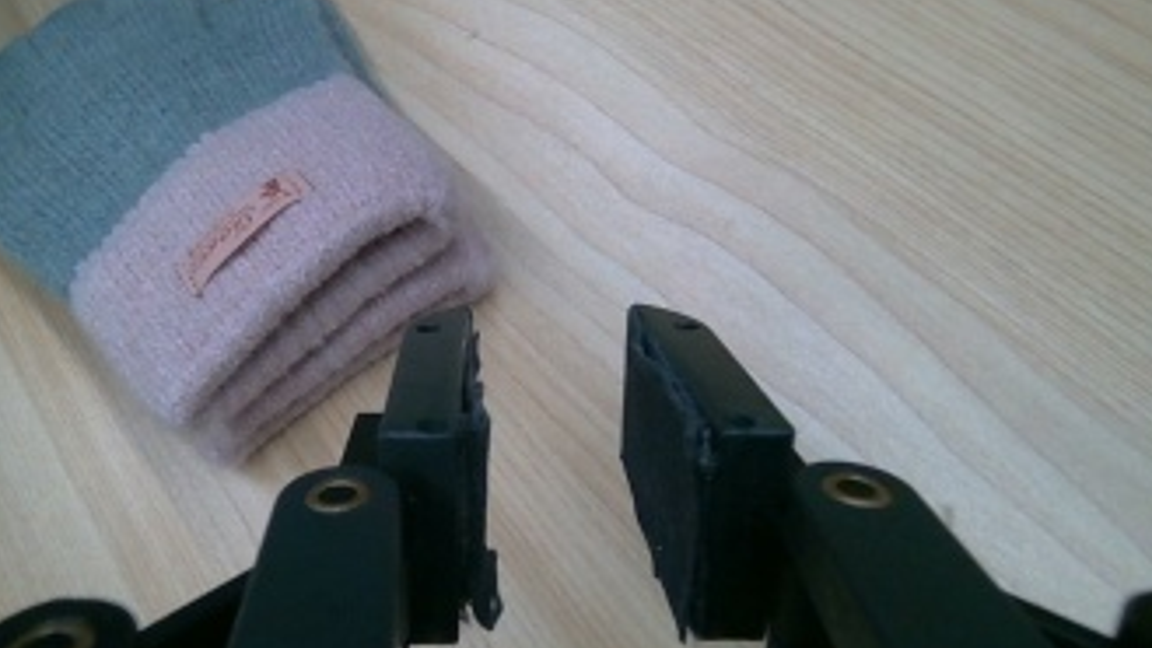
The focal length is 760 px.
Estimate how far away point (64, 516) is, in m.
0.17
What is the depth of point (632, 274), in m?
0.18
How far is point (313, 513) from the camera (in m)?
0.07
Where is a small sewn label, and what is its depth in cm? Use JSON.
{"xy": [278, 194], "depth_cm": 15.5}
